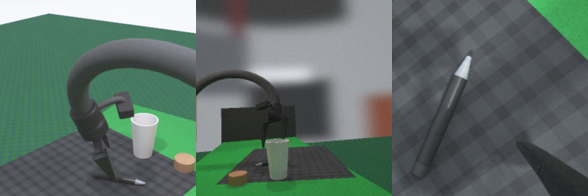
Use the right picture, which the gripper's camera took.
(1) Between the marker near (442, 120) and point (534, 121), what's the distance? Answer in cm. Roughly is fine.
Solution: 9
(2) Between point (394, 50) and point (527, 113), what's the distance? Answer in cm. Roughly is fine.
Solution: 16
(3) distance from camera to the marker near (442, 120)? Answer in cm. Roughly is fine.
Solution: 20
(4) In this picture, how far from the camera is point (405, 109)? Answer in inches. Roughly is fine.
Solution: 8
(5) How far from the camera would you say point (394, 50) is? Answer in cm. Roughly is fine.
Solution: 22
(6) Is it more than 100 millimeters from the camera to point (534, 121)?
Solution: Yes.
